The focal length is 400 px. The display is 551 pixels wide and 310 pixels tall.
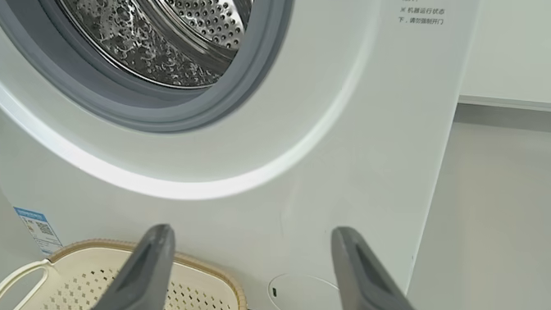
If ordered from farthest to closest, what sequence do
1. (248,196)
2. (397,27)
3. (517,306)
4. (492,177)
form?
(492,177)
(517,306)
(248,196)
(397,27)

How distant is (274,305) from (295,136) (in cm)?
25.1

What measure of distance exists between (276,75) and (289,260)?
0.21 m

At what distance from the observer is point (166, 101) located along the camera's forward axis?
0.42m

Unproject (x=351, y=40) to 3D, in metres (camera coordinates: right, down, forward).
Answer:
(0.053, -0.081, 0.306)

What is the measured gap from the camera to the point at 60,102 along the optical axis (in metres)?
0.43

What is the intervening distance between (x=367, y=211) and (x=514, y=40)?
0.64 metres

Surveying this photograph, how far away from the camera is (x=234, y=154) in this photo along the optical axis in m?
0.40

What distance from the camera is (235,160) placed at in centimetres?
40.2

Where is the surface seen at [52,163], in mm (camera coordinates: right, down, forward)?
(-265, 9, 461)

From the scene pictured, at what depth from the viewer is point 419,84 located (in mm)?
298

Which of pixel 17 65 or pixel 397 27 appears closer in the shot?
pixel 397 27

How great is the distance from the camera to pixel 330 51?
0.32 m

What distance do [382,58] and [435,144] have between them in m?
0.08

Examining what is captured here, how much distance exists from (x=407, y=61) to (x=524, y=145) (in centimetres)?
72.8

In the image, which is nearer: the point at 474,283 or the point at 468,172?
the point at 474,283

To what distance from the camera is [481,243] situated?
66.1 cm

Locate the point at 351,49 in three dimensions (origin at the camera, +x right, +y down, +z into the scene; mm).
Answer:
(53, -75, 308)

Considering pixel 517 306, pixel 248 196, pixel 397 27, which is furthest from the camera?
pixel 517 306

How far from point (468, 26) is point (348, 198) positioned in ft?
0.54

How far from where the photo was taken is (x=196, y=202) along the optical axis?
0.43 meters

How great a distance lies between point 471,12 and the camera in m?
0.27

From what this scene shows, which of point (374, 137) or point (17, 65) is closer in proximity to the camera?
point (374, 137)
